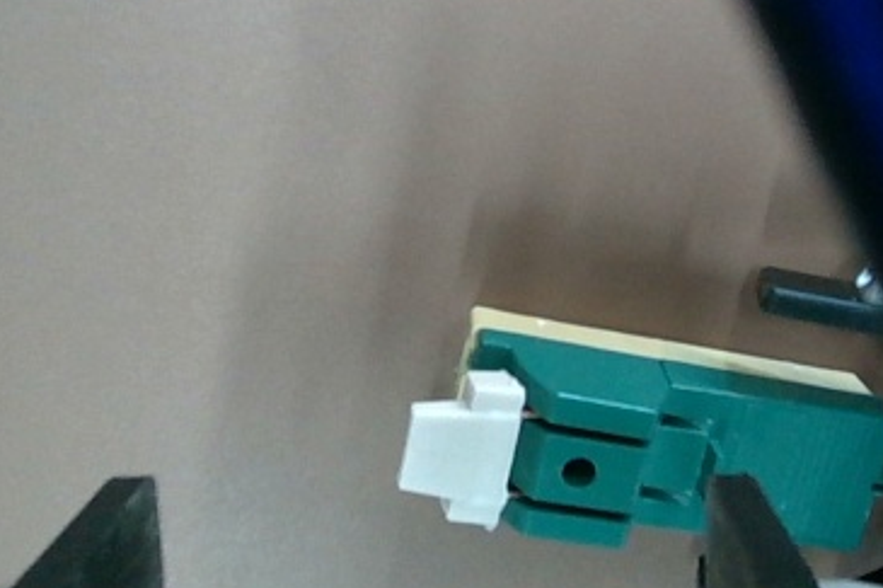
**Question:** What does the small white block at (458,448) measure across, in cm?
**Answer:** 2.5 centimetres.

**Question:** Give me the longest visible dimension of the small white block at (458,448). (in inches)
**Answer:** 1.5 inches.

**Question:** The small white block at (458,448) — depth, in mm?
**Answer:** 228 millimetres.

